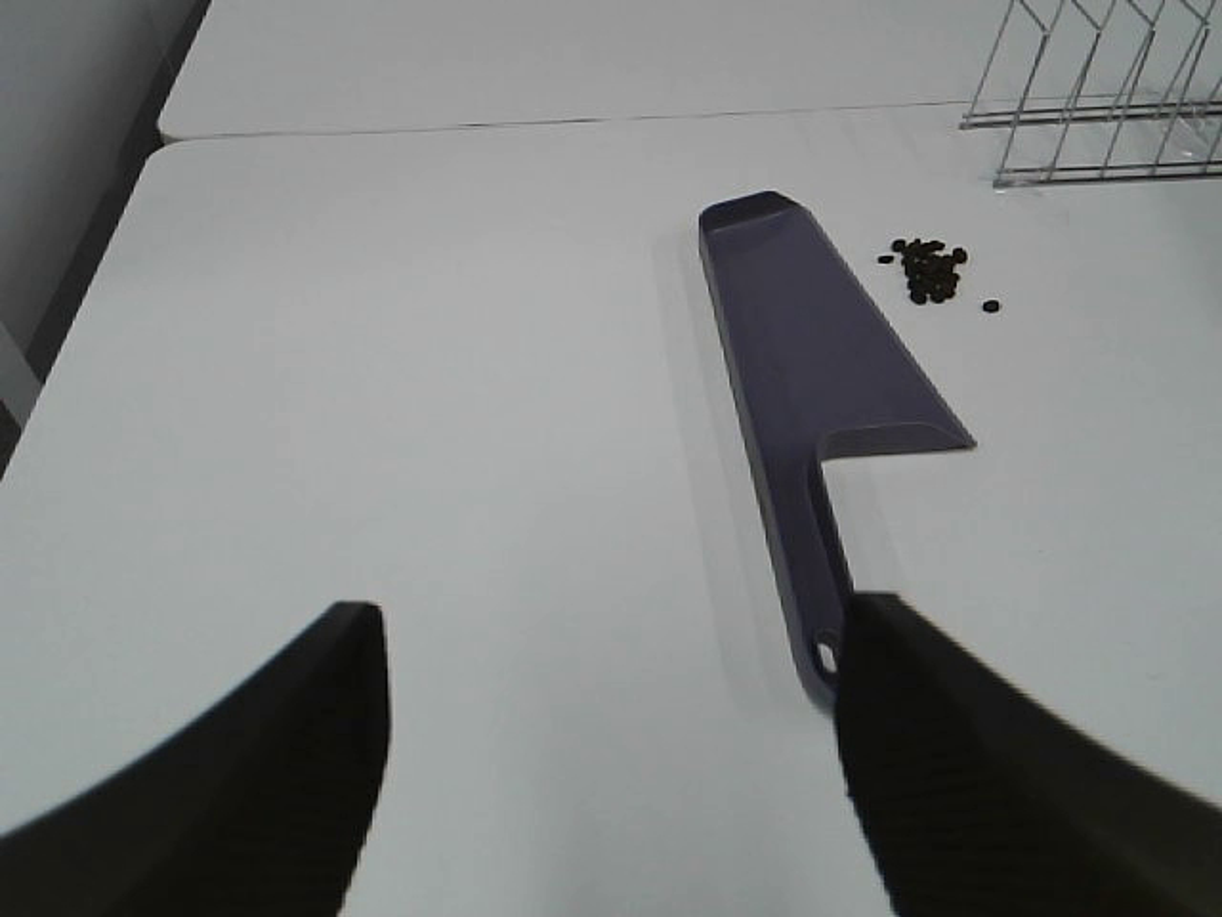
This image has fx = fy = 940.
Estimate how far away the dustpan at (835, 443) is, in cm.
51.0
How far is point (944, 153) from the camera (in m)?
0.662
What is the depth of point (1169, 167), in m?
0.647
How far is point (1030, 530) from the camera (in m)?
0.445
